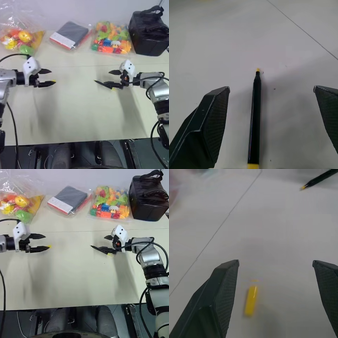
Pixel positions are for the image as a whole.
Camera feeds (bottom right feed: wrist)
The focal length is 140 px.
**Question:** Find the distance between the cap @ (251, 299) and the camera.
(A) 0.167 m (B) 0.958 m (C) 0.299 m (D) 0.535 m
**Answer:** A

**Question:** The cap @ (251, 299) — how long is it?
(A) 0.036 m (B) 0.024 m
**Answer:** A

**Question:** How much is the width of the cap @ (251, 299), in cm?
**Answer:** 1.1 cm

